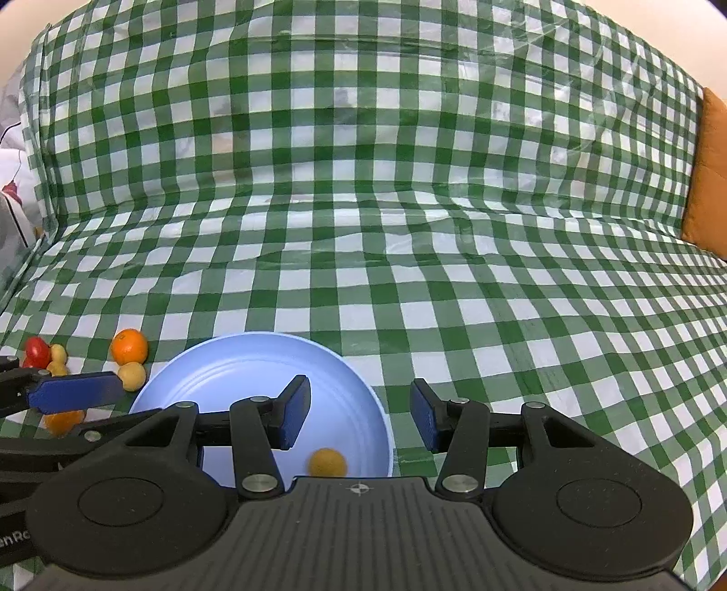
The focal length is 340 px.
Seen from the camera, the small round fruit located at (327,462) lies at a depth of 8.2 in.
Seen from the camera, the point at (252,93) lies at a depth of 15.9 in.
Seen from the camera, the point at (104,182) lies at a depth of 16.6 in.
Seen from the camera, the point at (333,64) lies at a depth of 15.7 in.
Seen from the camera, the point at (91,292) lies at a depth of 12.8 in.
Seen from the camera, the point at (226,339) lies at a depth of 10.7 in.
